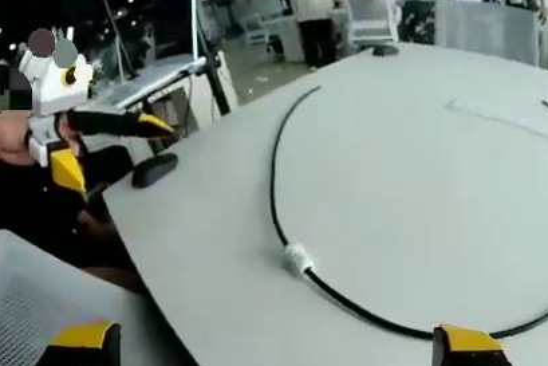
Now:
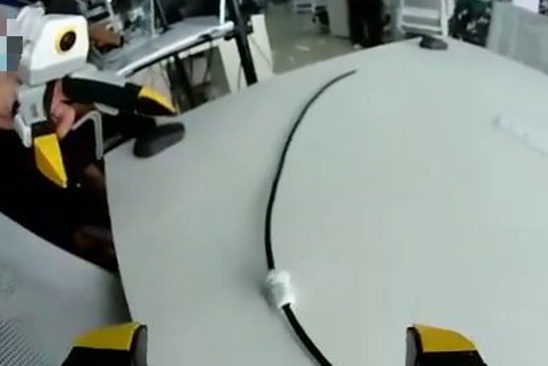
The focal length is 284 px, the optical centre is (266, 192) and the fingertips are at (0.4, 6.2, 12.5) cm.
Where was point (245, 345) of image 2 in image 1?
[280, 309]
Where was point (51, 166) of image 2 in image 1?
[72, 176]
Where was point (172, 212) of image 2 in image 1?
[183, 225]
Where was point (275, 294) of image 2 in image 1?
[296, 263]
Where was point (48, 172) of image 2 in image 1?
[68, 182]
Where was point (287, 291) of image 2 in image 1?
[305, 257]
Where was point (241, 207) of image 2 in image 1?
[245, 207]
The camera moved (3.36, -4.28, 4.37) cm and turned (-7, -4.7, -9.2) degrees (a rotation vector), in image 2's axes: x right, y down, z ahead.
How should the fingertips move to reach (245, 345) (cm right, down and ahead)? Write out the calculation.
In image 1: (280, 309)
Lens distortion: too large to triangulate
Depth ~ 20.1 cm
Right of the camera ~ -1.6 cm
Down from the camera ~ 12.0 cm
Offset = (right, down, depth) - fingertips = (-1.6, 12.0, 20.1) - (0.4, 6.2, 12.5) = (-2.0, 5.8, 7.6) cm
Would closing now pinch that exact spot? no
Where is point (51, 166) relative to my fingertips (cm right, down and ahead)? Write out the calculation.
In image 1: (72, 176)
Lens distortion: too large to triangulate
Depth ~ 17.9 cm
Right of the camera ~ -17.2 cm
Down from the camera ~ -2.1 cm
Offset = (right, down, depth) - fingertips = (-17.2, -2.1, 17.9) - (0.4, 6.2, 12.5) = (-17.6, -8.3, 5.4) cm
Would closing now pinch that exact spot? no
